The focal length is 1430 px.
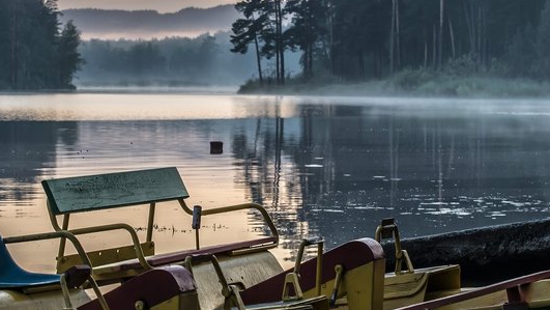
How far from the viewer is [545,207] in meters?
21.0

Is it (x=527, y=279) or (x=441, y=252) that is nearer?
(x=527, y=279)

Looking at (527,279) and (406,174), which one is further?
(406,174)

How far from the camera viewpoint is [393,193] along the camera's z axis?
2370cm

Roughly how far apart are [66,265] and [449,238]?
363cm

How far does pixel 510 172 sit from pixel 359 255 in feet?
66.9

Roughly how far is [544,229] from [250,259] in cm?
306

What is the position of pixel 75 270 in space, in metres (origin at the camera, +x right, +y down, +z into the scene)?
(-1.01, 0.58, 7.17)

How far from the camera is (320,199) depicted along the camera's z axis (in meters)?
22.5

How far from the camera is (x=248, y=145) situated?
38.7 m

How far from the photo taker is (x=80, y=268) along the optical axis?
718 centimetres

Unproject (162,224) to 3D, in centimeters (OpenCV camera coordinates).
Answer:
(-152, 93, 1920)

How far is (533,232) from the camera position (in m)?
11.5

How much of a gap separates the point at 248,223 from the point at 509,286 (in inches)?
443

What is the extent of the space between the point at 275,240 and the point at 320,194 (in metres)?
13.8

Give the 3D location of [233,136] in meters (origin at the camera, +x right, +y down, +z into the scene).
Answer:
(-1.29, -0.58, 44.61)

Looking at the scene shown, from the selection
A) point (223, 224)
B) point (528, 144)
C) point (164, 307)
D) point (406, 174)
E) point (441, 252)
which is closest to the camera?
point (164, 307)

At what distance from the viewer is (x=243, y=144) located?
39368 mm

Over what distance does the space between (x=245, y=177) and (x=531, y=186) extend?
536cm

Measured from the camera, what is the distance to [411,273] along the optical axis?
9143mm

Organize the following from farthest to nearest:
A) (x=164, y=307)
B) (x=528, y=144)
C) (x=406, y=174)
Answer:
1. (x=528, y=144)
2. (x=406, y=174)
3. (x=164, y=307)

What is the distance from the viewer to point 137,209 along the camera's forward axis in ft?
70.8

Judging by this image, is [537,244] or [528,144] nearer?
[537,244]
